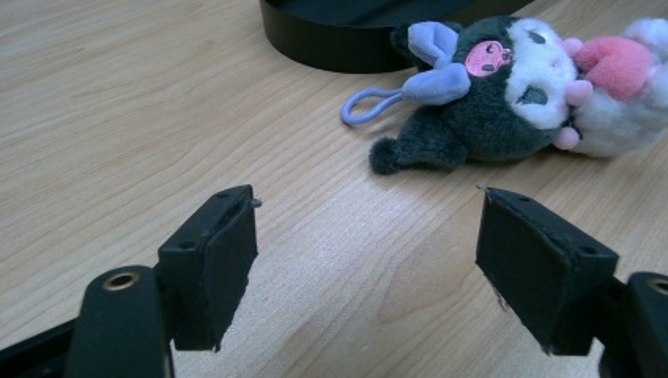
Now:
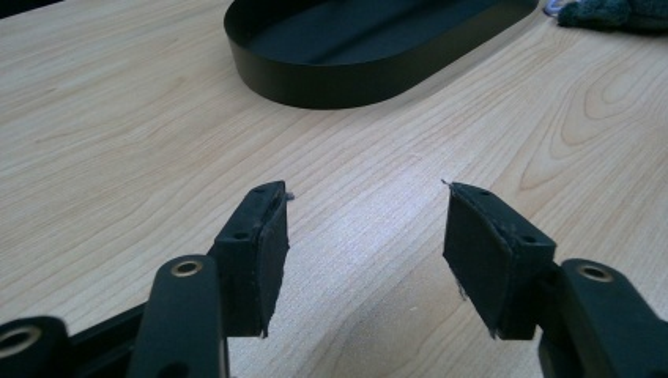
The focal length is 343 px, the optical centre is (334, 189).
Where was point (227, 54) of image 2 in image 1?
[256, 19]
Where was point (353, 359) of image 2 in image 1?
[401, 291]
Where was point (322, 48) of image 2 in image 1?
[348, 16]
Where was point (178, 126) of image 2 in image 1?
[213, 85]
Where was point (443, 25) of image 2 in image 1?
out of view
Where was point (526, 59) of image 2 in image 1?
hidden
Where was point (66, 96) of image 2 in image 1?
[97, 55]
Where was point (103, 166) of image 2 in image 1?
[142, 119]
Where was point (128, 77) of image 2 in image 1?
[157, 39]
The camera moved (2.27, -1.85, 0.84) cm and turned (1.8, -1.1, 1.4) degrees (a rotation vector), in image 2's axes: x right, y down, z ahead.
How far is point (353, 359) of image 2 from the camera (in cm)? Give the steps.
Match in image 1: (401, 291)
Lens distortion: small
Corrected for the turn = (401, 291) rotated by (-1.8, 1.1, -1.4) degrees = (411, 302)
Parallax in x = 411 - 353 = 58 px
Pixels from centre = 411 - 334 = 77 px
Depth = (focal length * move right - pixels from centre * move ahead) / parallax = (343 * 2.27 - 77 * 0.84) / 58 = (778.61 - 64.68) / 58 = 713.93 / 58 = 12.3 cm
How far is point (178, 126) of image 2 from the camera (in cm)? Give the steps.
Match in image 1: (213, 85)
Lens distortion: small
Corrected for the turn = (213, 85) rotated by (-1.8, 1.1, -1.4) degrees = (219, 100)
Parallax in x = 219 - 178 = 41 px
Pixels from centre = 219 - 334 = -115 px
Depth = (focal length * move right - pixels from centre * move ahead) / parallax = (343 * 2.27 - (-115) * 0.84) / 41 = (778.61 - (-96.6)) / 41 = 875.21 / 41 = 21.3 cm
